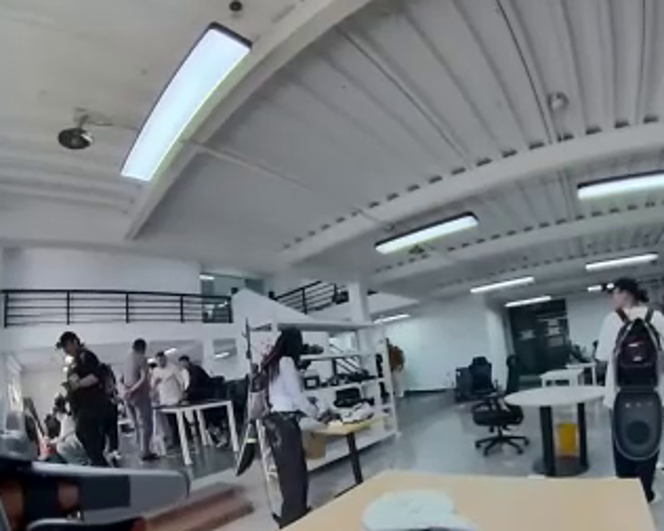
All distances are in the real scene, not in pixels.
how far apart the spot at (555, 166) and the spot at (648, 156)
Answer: Approx. 3.5 feet.
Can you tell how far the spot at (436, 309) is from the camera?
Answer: Approx. 18.6 feet.
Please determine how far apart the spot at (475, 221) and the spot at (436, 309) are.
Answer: Approx. 10.0 feet.
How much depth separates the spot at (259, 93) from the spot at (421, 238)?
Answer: Approx. 4.2 feet.
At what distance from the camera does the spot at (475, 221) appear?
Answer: Approx. 9.7 feet.
